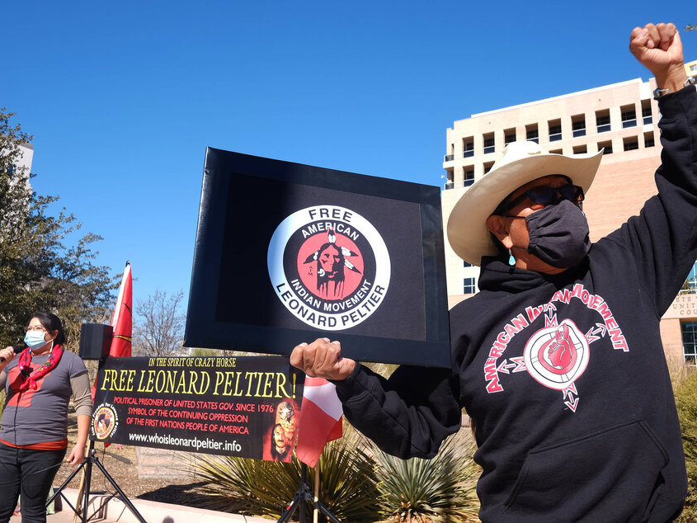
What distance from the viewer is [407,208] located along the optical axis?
2248 millimetres

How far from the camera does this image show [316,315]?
200 cm

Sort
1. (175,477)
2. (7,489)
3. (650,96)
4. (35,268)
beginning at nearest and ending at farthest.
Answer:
1. (7,489)
2. (175,477)
3. (35,268)
4. (650,96)

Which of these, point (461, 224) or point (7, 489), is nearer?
point (461, 224)

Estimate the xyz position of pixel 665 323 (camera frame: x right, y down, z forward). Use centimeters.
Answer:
(2479, 487, 4419)

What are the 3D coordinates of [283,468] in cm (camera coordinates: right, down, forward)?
(-74, 236, 641)

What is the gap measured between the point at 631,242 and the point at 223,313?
1.40m

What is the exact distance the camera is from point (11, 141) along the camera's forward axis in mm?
17625

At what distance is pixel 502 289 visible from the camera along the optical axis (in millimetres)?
2052

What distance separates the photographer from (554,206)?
2.00 meters

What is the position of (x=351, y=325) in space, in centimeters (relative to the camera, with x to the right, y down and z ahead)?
(1, 23, 201)

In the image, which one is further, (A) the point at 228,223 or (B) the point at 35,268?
(B) the point at 35,268

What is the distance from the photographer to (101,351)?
6.93 meters

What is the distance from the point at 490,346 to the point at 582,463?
0.44 m

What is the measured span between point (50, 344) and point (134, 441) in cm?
198

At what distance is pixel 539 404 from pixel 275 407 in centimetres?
450

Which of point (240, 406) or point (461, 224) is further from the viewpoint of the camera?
point (240, 406)

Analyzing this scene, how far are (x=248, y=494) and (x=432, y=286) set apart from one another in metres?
5.70

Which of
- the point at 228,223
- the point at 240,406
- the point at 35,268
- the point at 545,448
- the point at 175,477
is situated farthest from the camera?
the point at 35,268

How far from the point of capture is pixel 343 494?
6.29 m

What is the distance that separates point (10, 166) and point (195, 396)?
15126 millimetres

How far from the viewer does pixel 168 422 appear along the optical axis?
6450 mm

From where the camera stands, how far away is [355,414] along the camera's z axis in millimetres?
1856
